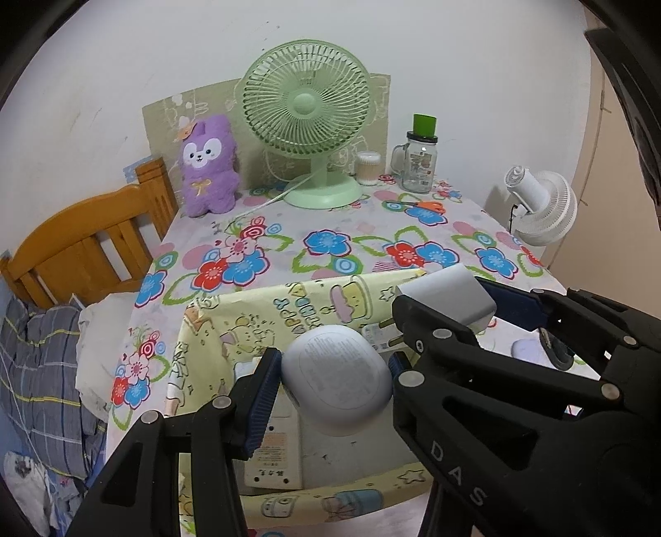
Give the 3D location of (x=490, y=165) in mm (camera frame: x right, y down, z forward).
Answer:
(539, -423, 668)

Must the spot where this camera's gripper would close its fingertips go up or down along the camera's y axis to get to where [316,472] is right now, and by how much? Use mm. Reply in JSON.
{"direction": "down", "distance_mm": 112}

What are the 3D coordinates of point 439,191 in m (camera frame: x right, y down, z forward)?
(0.264, -0.243, 0.558)

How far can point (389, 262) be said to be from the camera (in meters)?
0.356

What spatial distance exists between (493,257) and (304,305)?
1.148 ft

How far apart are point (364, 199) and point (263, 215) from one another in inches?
8.27

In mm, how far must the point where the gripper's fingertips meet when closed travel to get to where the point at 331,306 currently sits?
74

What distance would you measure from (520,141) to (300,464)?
1.063 metres

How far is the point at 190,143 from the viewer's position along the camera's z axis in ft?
1.328

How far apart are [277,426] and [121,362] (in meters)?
0.232

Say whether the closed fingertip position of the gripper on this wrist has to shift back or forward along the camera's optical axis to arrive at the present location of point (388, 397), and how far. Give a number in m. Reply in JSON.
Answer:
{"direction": "back", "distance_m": 0.031}

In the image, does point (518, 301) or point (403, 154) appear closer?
point (518, 301)

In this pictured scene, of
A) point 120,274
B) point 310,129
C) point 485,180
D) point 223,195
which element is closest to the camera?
point 310,129

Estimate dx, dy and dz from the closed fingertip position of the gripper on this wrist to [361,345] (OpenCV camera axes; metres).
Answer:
(0.013, -0.009, -0.017)

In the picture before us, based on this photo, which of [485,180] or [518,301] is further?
[485,180]

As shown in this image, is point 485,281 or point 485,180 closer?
point 485,281

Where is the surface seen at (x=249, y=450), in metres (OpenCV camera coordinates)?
(-0.025, 0.049, 0.063)

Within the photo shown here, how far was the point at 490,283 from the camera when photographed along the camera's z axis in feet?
0.394

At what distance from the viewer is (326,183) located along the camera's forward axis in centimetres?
51.1

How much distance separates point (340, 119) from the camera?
0.332 meters

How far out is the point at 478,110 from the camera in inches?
20.67

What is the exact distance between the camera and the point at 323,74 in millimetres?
271

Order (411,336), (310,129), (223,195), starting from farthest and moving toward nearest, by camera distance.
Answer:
1. (223,195)
2. (310,129)
3. (411,336)

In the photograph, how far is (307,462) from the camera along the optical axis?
0.559 ft

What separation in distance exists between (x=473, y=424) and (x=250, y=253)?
374 millimetres

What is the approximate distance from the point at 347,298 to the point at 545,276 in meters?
0.393

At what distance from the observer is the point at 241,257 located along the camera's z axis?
0.372m
